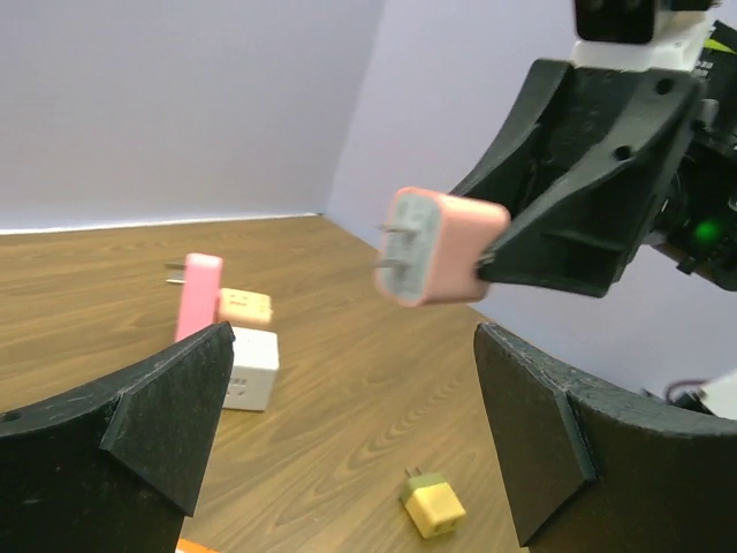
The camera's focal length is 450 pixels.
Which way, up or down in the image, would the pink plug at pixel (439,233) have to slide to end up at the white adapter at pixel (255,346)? down
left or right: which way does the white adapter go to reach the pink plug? right
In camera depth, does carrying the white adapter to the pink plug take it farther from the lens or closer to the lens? closer
